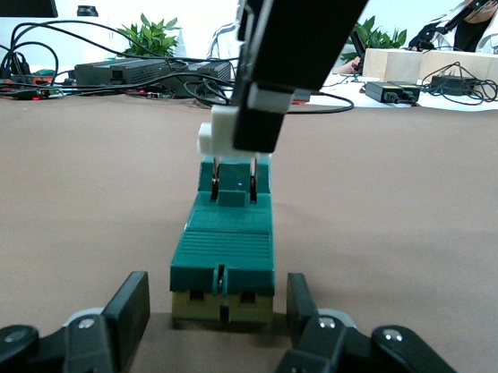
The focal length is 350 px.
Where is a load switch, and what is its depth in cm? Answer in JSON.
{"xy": [226, 252], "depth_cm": 14.9}
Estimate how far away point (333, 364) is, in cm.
9.0
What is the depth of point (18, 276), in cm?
17.5
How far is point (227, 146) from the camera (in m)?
0.162
